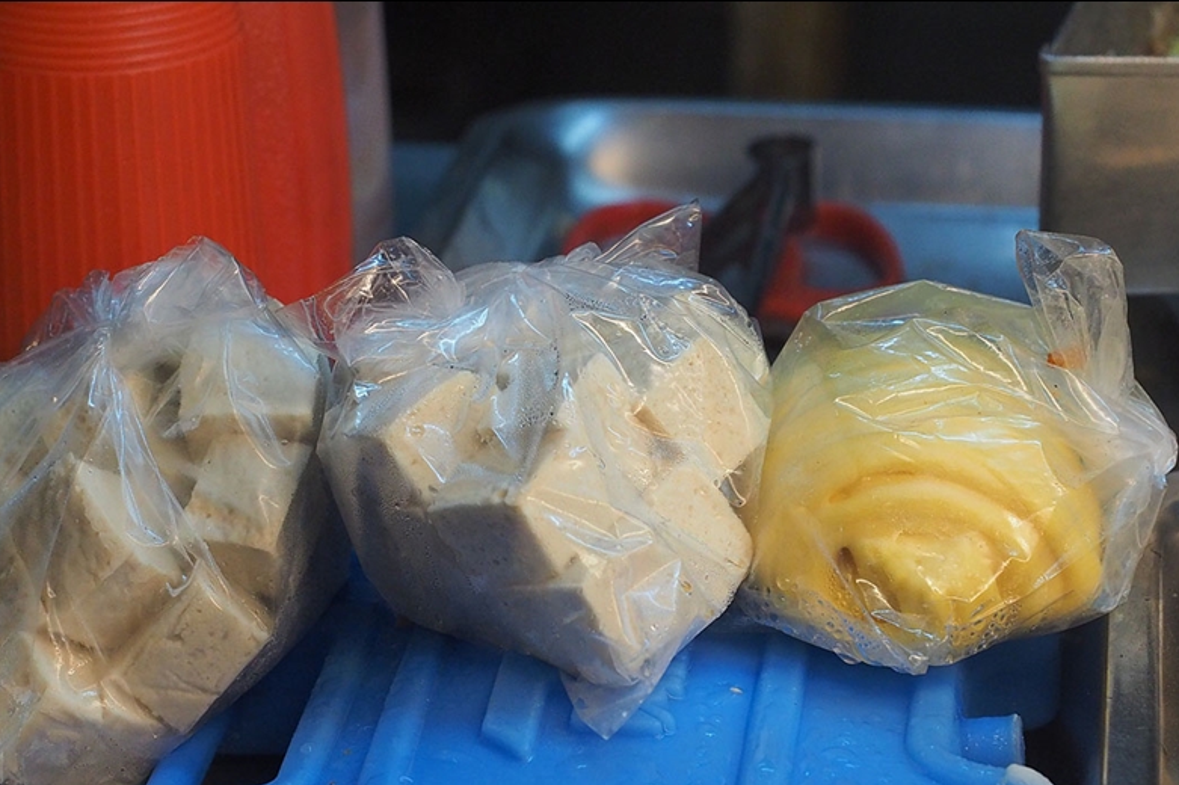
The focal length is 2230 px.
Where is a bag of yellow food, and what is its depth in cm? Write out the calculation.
Location: (956, 464)
Edges: (769, 624), (1125, 322)
Size in the image = √((1125 − 769)² + (624 − 322)²) = 467 px
True size ≈ 13.9 cm
Distance from the camera = focal length × true size ÷ size in the image = 2230 × 13.9 ÷ 467 = 66.4 cm
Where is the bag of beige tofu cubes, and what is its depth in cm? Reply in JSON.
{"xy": [129, 529], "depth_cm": 64.4}
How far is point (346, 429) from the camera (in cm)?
64.4
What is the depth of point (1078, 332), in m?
0.69
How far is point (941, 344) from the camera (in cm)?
69.6
